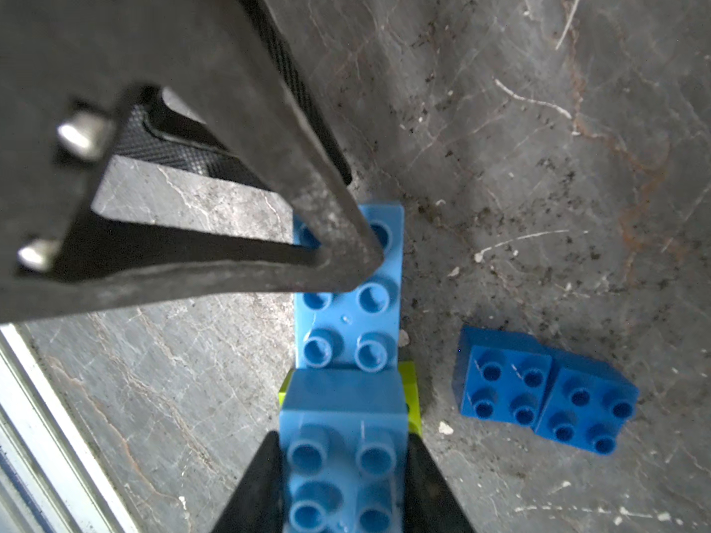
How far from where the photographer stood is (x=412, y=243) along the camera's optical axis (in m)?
0.15

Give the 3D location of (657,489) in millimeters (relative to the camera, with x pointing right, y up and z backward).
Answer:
(146, -100, -167)

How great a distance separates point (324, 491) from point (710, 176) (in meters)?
0.18

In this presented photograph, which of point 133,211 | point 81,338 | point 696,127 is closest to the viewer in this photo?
point 696,127

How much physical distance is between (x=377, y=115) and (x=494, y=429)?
14.9 centimetres

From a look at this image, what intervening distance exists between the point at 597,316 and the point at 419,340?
0.256ft

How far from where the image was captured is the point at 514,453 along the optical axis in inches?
6.71

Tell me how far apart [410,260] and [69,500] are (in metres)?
0.26

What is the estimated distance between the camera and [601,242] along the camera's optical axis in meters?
0.14

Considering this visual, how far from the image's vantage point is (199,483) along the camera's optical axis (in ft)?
0.65

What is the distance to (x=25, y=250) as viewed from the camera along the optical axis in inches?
2.02

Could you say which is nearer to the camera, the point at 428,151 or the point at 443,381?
the point at 428,151

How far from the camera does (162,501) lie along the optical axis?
0.669ft

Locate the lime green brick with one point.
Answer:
(411,403)

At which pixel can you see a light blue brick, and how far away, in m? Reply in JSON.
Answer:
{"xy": [342, 470], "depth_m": 0.084}

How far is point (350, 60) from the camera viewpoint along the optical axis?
0.14 m

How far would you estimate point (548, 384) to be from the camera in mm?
143

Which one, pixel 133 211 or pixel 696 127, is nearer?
pixel 696 127

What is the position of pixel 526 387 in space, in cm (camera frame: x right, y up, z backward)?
(6.8, -4.5, -13.6)
